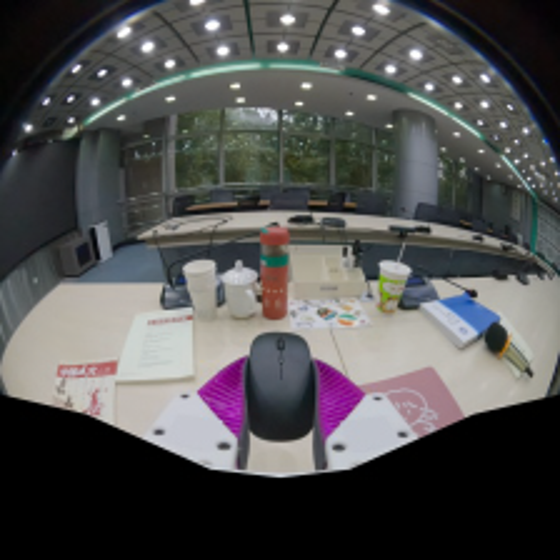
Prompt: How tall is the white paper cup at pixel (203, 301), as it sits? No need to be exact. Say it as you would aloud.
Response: Three inches

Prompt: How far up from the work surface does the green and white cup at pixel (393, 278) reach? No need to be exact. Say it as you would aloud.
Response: Five inches

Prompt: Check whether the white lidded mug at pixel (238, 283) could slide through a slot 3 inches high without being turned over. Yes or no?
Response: No

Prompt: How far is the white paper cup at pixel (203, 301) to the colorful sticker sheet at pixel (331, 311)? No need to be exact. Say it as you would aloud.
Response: Thirteen inches

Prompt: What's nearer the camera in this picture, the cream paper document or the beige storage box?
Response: The cream paper document

